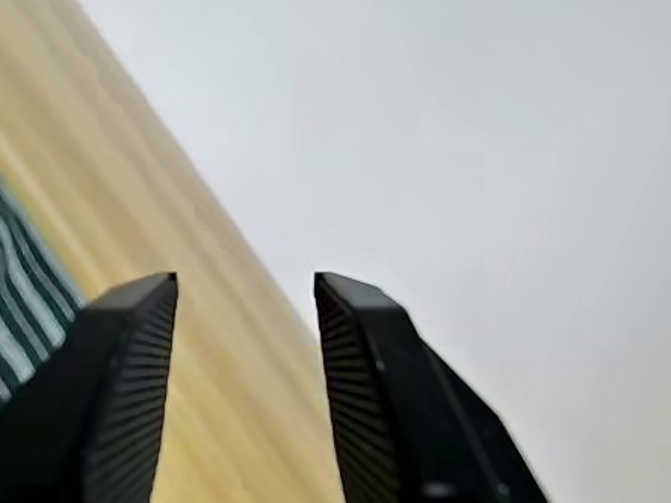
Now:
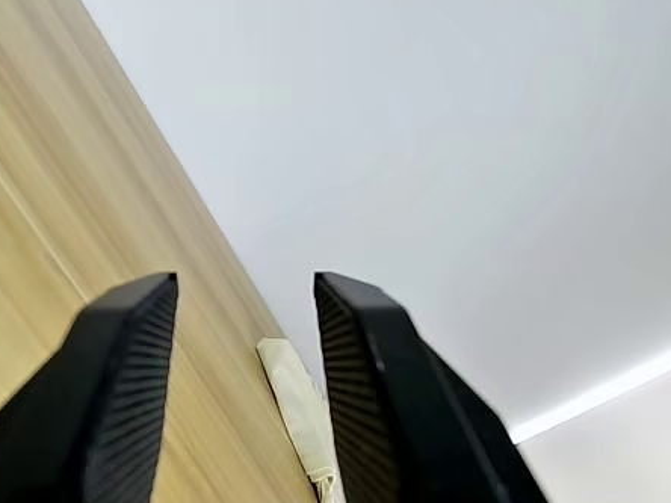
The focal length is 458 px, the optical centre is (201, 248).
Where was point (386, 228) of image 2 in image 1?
[473, 343]
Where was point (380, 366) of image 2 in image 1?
on the gripper
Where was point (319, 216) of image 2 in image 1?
hidden
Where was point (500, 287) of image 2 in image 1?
[618, 400]
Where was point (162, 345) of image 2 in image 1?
on the gripper
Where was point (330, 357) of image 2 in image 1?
on the gripper
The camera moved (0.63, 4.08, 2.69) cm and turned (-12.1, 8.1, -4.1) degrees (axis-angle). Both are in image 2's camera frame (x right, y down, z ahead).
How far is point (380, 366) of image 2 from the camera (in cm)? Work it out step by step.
In image 1: it moves with the camera, so can't triangulate
Estimated depth: about 6.4 cm
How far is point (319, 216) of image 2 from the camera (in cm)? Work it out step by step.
In image 1: hidden, so can't triangulate
Estimated depth: about 65.8 cm
